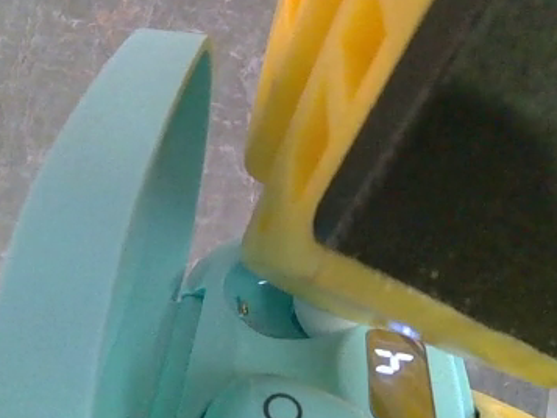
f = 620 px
z offset pixel (223, 66) from pixel (194, 396): 46.2 cm
depth excess of pixel (206, 225) over pixel (319, 259): 39.6 cm
measured distance pixel (223, 183) to pixel (27, 42): 19.8 cm
depth at pixel (445, 136): 3.7 cm
